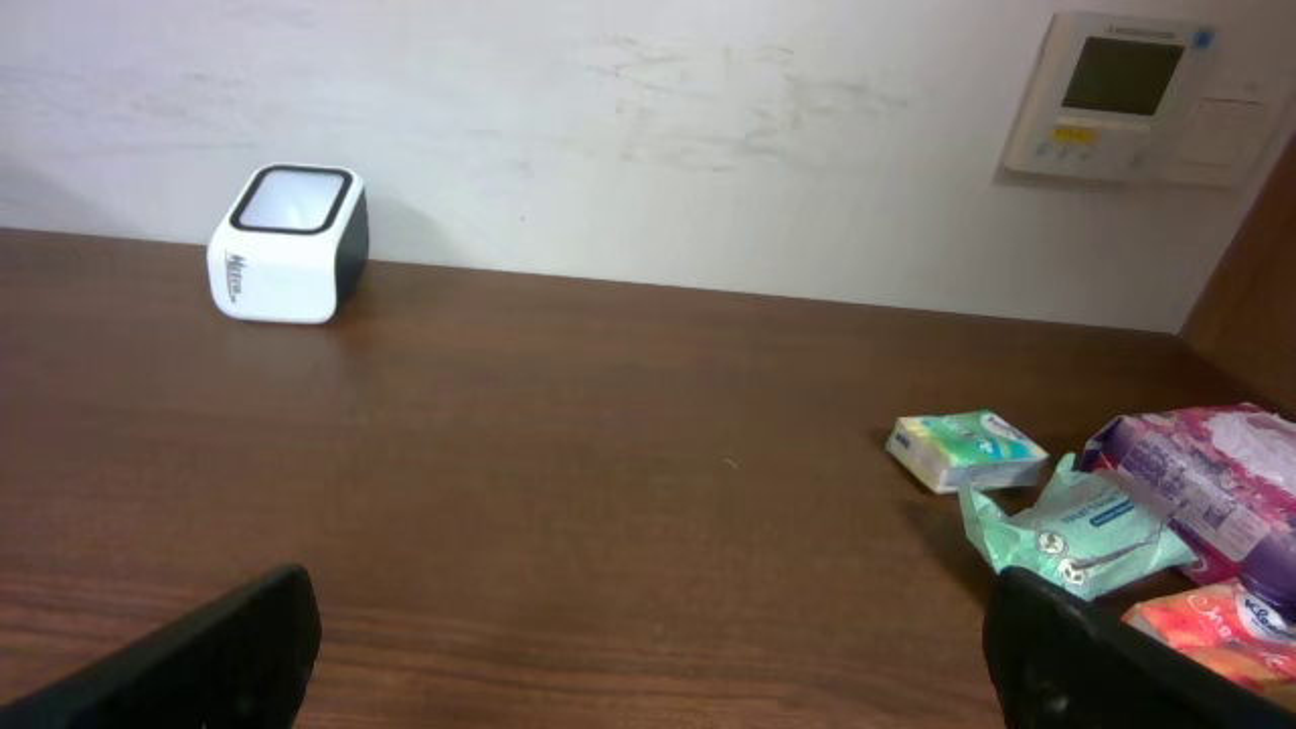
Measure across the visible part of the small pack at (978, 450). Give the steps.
Real size ~ 8.5 cm
Edges: (894, 457), (1040, 445)
Size in the image = sqrt((1040 - 894)**2 + (457 - 445)**2) = 146 px
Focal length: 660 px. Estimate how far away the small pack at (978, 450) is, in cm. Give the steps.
Distance = focal length * real size / size in the image = 660 * 8.5 / 146 = 38.4 cm
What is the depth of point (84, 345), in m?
0.444
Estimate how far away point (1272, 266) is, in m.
0.584
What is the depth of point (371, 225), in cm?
60.6
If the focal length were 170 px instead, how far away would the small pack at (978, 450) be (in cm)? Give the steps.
Distance = focal length * real size / size in the image = 170 * 8.5 / 146 = 9.9 cm
